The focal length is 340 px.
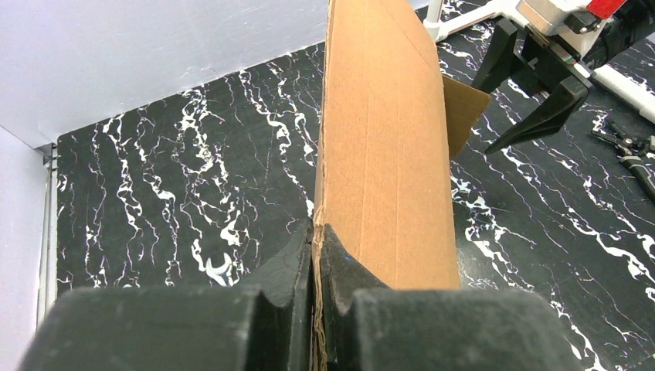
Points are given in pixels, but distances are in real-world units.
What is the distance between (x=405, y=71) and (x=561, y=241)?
0.341 meters

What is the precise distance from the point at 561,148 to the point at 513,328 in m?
0.612

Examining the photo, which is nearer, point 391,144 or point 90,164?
point 391,144

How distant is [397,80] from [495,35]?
0.166 m

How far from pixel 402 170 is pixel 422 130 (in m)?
0.066

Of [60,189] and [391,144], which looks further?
[60,189]

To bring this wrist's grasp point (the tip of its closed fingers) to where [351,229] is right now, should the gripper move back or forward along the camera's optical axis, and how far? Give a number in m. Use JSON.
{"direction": "forward", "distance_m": 0.024}

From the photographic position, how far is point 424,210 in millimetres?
244

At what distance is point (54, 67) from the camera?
1.791 feet

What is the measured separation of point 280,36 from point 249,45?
0.213ft

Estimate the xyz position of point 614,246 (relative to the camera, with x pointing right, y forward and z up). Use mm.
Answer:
(387, 436, -76)

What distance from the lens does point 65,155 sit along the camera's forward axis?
1.986 feet

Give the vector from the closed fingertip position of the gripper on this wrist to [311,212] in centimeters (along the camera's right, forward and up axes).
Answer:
(-1.2, 35.5, -1.8)

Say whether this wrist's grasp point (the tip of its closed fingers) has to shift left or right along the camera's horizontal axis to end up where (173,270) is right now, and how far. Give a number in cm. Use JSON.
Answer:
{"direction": "left", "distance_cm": 20.8}

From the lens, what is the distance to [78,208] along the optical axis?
1.780 feet

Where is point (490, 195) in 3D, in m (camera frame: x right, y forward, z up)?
(0.249, 0.490, -0.010)

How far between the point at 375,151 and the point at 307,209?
304mm

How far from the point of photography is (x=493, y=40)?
357 mm

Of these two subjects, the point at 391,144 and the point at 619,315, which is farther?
the point at 619,315

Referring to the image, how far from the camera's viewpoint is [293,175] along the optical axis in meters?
0.539

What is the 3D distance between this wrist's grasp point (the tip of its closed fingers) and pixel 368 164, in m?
0.070

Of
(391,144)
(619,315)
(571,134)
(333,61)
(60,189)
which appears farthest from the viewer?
(60,189)

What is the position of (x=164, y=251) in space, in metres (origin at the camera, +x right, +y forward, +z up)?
(-0.232, 0.490, -0.092)

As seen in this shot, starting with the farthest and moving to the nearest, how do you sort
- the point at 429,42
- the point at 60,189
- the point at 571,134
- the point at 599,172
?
the point at 60,189 → the point at 571,134 → the point at 599,172 → the point at 429,42

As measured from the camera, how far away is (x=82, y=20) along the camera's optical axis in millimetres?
512

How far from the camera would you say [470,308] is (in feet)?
0.106

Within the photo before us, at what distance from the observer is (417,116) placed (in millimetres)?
280
